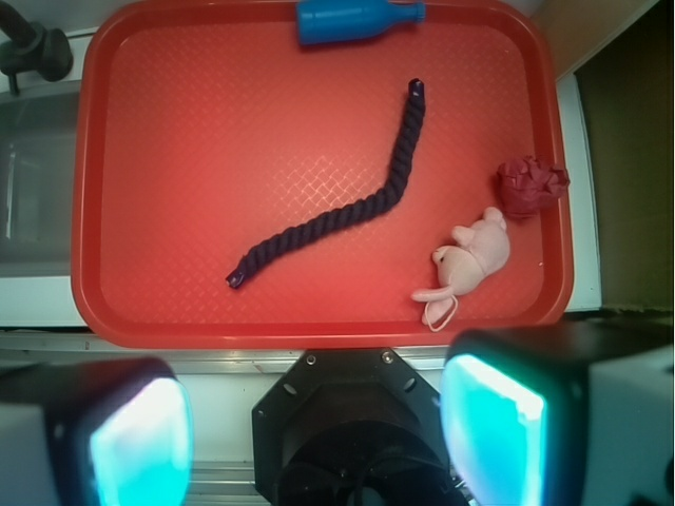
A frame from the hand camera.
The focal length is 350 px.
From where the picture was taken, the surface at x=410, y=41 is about 302 millimeters away.
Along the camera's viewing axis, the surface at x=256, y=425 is 272 millimeters out.
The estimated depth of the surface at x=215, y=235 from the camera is 288 millimeters.
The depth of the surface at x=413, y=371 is 275 millimeters.
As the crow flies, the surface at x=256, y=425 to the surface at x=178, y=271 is 139 millimeters.
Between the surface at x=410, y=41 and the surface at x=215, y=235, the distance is 244 millimeters.
